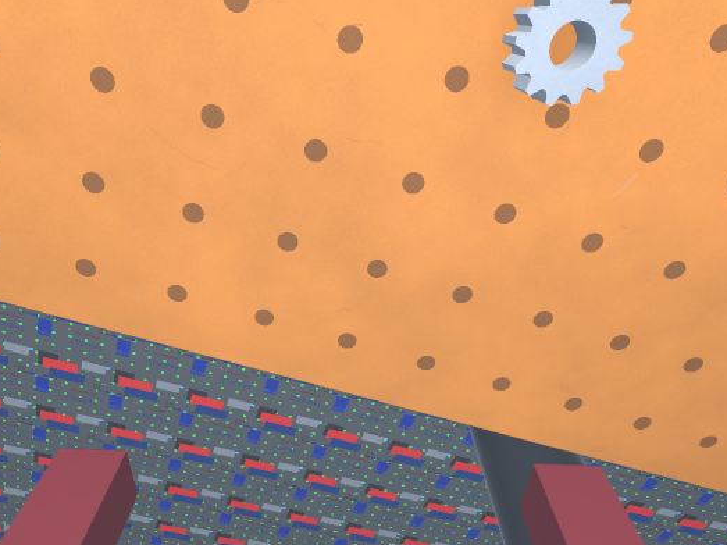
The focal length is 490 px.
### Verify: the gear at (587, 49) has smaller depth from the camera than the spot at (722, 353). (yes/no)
Yes.

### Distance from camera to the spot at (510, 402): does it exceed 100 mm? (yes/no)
Yes.

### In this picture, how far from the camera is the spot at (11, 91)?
15.7 cm.

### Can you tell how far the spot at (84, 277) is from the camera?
19.1 cm.

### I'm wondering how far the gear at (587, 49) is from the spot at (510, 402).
14.8 cm.

